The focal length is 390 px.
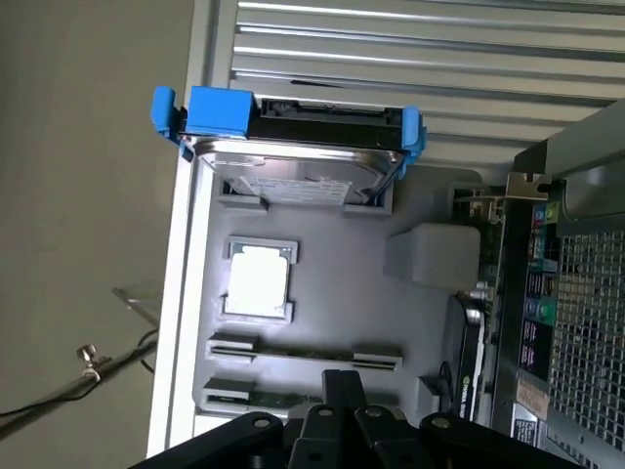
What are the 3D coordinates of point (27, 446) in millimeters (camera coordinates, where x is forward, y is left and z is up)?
(1176, 877, -639)

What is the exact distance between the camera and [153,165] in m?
1.211

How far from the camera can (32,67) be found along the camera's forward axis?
4.114ft

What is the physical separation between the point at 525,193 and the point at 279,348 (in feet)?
0.680

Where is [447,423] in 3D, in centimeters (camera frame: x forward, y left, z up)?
(10.1, -3.6, -4.9)

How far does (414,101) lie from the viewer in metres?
0.319

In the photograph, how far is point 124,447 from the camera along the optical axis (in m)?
1.149

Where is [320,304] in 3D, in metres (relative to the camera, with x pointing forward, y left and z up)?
(0.304, -0.007, -0.052)

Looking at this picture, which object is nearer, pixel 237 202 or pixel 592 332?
pixel 592 332

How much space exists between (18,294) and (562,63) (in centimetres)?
148.9

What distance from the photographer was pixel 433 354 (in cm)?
30.0

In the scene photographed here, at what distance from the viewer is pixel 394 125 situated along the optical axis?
0.524 feet

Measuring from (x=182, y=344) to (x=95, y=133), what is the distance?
1.164 m

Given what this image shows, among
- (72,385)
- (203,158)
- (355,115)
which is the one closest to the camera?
(355,115)

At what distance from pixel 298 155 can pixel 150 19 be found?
4.508 ft

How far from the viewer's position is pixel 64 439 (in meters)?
1.165

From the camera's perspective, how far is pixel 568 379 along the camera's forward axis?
0.758ft

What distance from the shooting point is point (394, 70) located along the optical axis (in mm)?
320

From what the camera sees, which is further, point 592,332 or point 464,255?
point 592,332

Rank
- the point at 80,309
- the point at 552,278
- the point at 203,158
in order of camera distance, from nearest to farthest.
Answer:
the point at 203,158, the point at 552,278, the point at 80,309

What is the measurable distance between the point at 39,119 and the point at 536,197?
59.13 inches

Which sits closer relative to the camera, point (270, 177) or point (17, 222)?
point (270, 177)

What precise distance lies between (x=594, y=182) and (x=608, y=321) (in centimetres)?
8.6
